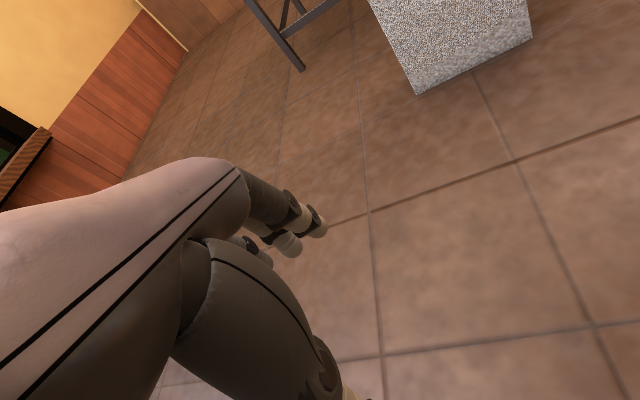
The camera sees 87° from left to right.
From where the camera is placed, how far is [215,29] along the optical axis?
3.534 meters

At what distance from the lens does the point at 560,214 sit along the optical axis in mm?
700

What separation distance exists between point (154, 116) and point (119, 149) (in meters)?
0.530

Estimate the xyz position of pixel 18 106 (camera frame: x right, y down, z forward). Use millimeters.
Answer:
(-1952, -605, 2177)

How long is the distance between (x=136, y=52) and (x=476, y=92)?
3267 mm

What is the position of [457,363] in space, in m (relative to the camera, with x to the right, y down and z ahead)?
(0.272, 0.323, 0.664)

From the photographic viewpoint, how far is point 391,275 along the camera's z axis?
84.8 centimetres

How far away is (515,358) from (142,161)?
2.640 metres

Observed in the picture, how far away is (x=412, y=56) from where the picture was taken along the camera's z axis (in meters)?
1.046

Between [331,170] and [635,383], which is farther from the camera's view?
[331,170]

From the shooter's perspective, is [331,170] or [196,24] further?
[196,24]

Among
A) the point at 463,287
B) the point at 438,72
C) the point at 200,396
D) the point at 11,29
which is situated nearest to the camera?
the point at 463,287

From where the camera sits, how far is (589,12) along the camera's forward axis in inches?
36.56

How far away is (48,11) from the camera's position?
257.1 cm

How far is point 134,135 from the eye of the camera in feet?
9.328

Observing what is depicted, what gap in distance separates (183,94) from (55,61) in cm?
88.8

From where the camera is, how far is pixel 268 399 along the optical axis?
8.2 cm

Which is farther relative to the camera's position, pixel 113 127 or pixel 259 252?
pixel 113 127

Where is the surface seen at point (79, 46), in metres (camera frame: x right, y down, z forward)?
(-1.926, -1.229, 2.692)

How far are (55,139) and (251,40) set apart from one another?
1547 millimetres

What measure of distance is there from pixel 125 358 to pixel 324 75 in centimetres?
168.4

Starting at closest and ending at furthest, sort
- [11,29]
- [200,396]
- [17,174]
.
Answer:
[200,396] < [17,174] < [11,29]

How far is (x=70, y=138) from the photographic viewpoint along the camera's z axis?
238.7 centimetres
